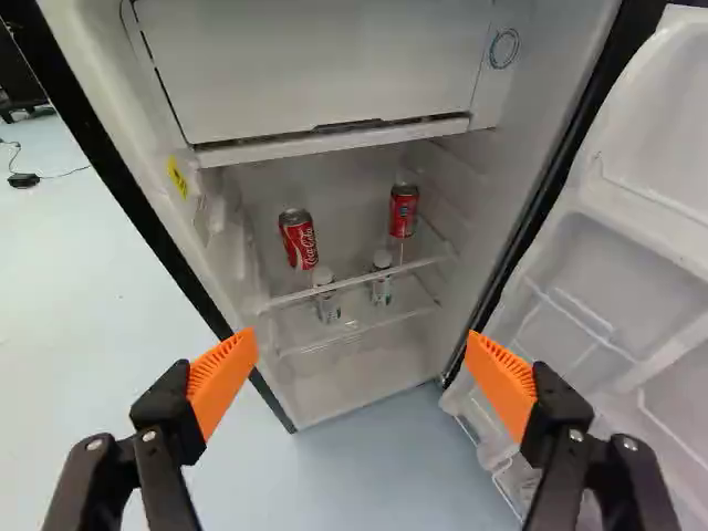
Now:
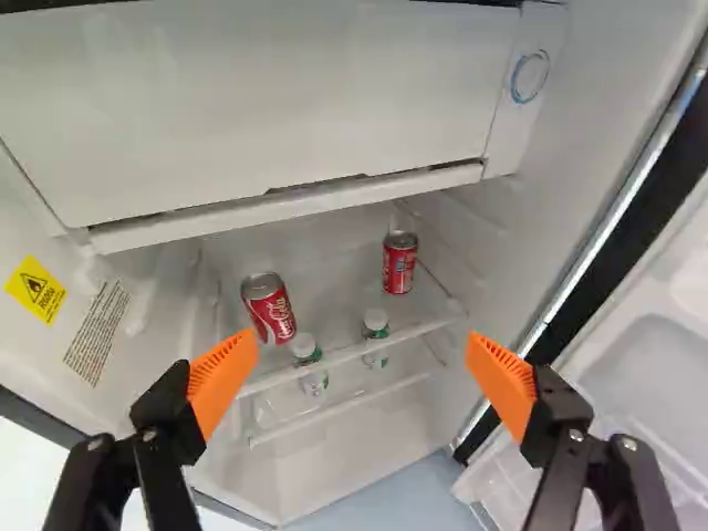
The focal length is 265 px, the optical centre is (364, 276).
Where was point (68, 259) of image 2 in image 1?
[185, 166]
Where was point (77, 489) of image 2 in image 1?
on the gripper
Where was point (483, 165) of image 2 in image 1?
[469, 118]
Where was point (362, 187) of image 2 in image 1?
[379, 130]
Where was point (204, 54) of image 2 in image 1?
[286, 29]
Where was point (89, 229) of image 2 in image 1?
[194, 147]
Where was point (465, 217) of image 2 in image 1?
[458, 167]
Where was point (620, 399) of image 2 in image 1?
[553, 283]
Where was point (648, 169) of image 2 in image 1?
[580, 120]
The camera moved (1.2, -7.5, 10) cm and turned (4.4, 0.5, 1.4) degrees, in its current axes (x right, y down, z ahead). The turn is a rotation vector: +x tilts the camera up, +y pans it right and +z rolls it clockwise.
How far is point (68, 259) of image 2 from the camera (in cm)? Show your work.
Match in image 1: (185, 166)
Lens distortion: too large to triangulate
Depth ≈ 17.1 cm
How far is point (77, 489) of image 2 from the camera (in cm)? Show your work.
Match in image 1: it moves with the camera, so can't triangulate
Depth ≈ 8.0 cm
